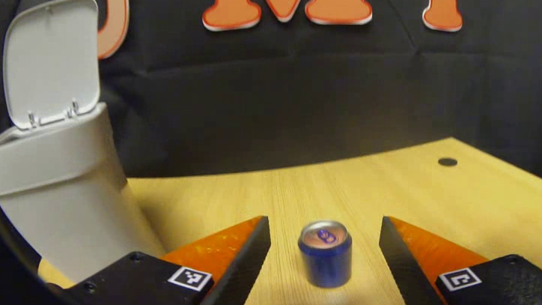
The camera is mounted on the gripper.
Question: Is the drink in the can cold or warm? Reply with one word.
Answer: Unknown

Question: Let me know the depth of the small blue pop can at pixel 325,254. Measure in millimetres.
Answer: 242 millimetres

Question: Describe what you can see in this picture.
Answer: A small blue can with a silver rim stands on a light wooden table, between two black and orange gripper fingers with square black-and-white markers on them. A pale grey bin with its lid open is on the left. Behind the table hangs a black cloth with parts of large orange letters along the top.

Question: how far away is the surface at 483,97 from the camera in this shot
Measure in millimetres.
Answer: 560 millimetres

